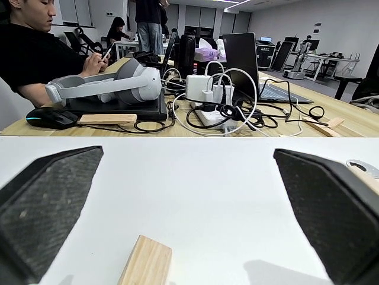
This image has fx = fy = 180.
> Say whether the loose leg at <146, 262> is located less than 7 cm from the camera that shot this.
No.
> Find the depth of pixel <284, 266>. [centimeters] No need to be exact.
About 18 cm.
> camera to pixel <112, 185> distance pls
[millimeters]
About 256 mm.
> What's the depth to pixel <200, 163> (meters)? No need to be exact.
About 0.32 m.
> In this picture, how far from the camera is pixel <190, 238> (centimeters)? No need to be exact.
About 20 cm.
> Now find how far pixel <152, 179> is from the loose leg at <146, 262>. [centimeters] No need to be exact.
About 13 cm.
